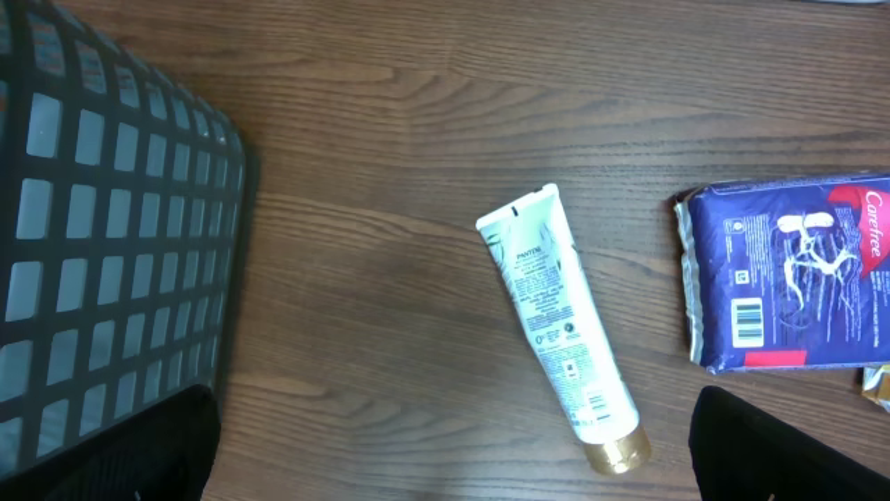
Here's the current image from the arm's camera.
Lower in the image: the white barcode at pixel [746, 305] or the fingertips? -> The fingertips
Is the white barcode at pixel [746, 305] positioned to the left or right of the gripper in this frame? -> Right
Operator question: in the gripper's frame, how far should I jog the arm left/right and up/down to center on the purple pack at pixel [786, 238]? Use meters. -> Right 0.221 meters; down 0.048 meters
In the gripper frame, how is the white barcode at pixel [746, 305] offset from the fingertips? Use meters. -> Right 0.199 meters; down 0.091 meters; forward 0.182 meters
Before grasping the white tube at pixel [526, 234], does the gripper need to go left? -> No
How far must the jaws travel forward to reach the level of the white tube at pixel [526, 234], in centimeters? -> 24.9 centimeters
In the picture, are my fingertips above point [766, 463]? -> Yes
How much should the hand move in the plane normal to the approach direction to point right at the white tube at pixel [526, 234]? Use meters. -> Right 0.061 meters; down 0.069 meters
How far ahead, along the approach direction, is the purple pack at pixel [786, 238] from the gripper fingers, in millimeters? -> 195 millimeters
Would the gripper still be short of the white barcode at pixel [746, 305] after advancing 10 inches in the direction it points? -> No
